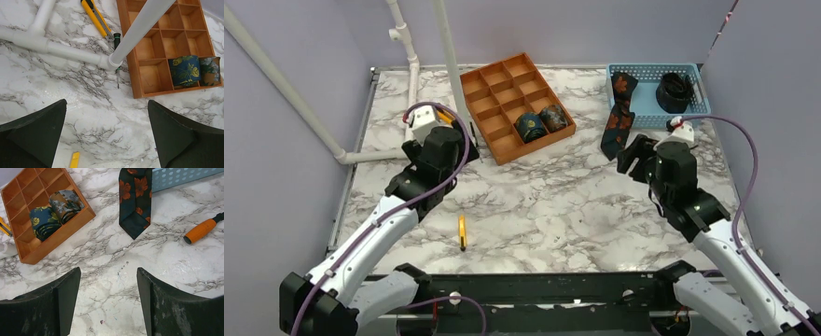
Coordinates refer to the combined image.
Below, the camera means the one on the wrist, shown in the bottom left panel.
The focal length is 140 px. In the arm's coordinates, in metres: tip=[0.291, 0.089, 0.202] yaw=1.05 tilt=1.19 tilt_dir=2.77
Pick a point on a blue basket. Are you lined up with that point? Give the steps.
Blue basket: pixel (182, 178)
Where the gripper would land, going straight down: (139, 282)
Offset right in the picture: about 0.121 m
Offset up in the picture: about 0.230 m
Picture right, in the arm's axes = (cos(yaw), sin(yaw)) = (cos(1.05), sin(1.05)) = (0.498, 0.867)
Picture up, in the arm's axes = (-sin(yaw), cos(yaw)) = (-0.867, 0.498)
Move = offset right * picture right + offset up * picture up = 0.121 * (0.498, 0.867) + 0.230 * (-0.867, 0.498) = (-0.139, 0.219) m
Goal = tip + move = (0.291, 0.089) + (-0.139, 0.219) = (0.152, 0.308) m
Distance to move = sqrt((-0.139)^2 + 0.219^2) = 0.259 m
Lined up (within 0.02 m)? 0.259 >= 0.02, so no
